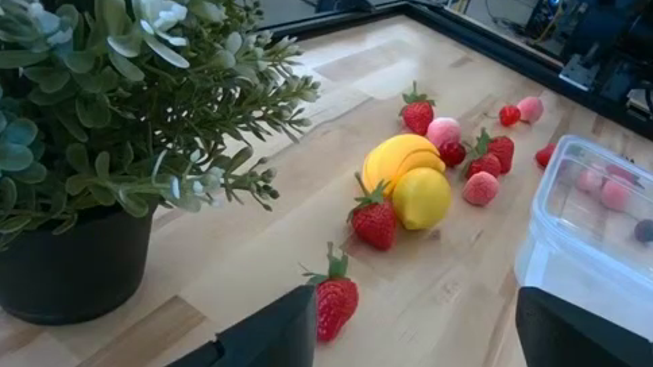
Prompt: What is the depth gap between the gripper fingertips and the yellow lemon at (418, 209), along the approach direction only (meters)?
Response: 0.197 m

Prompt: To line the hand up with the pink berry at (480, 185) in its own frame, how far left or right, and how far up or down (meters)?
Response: 0.070 m right / 0.031 m down

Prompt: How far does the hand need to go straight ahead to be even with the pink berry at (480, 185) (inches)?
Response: 9.5 in

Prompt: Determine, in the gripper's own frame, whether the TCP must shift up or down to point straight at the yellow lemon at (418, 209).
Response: down

